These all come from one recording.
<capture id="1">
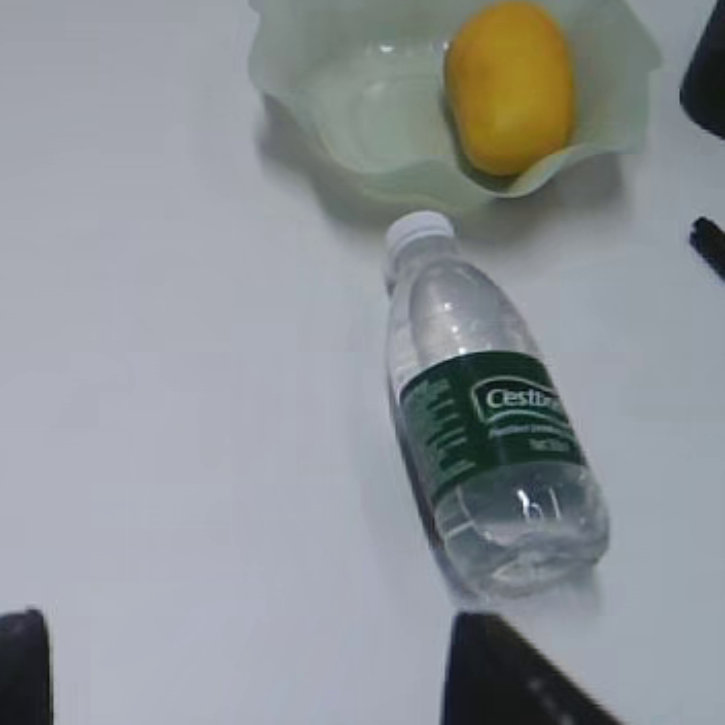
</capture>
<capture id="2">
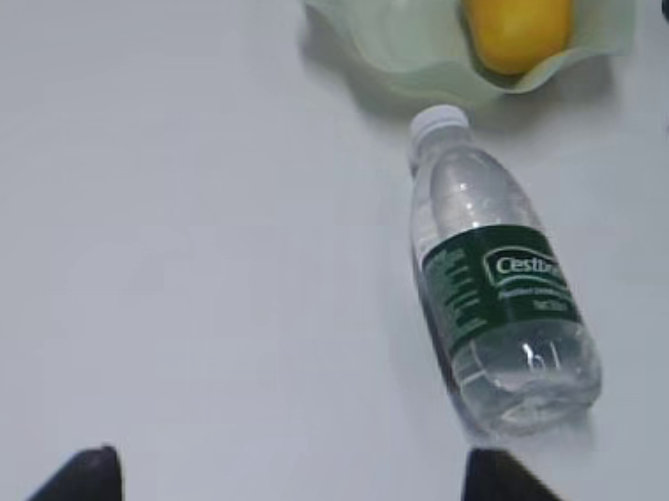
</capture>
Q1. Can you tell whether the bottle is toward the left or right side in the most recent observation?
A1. right

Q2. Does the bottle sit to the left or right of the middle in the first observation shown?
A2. right

